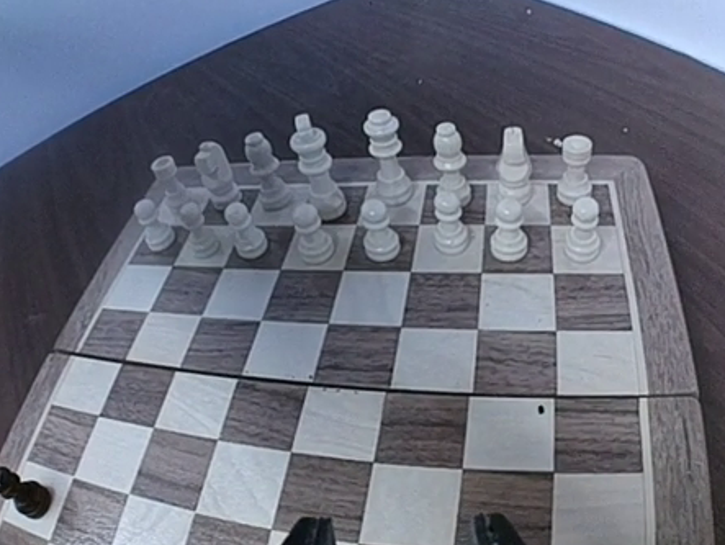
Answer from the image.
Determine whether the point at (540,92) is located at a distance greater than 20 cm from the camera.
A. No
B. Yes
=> B
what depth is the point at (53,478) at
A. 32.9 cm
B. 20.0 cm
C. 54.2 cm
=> B
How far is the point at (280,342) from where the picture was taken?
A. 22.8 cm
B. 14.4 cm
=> A
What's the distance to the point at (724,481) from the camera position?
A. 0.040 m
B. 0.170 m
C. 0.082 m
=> B
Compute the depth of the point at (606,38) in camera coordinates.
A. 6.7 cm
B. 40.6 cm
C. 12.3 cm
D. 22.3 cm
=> B
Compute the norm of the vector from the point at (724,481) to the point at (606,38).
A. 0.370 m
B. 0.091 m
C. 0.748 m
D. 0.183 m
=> A
